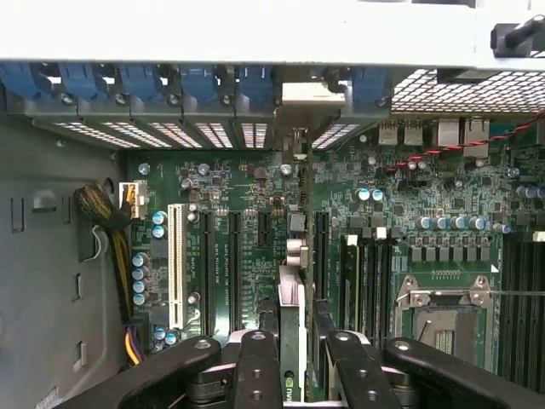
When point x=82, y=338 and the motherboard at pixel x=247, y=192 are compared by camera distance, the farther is the motherboard at pixel x=247, y=192.
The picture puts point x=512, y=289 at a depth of 0.25 m.
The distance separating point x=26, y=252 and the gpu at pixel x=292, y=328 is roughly 0.12 m.
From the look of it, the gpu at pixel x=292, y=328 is 0.13 m from the camera.
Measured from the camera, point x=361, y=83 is 0.12 m away.
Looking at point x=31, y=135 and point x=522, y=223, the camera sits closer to point x=31, y=135.
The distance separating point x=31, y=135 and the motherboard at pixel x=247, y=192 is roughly 0.13 m.
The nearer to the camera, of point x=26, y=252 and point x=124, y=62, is point x=124, y=62.
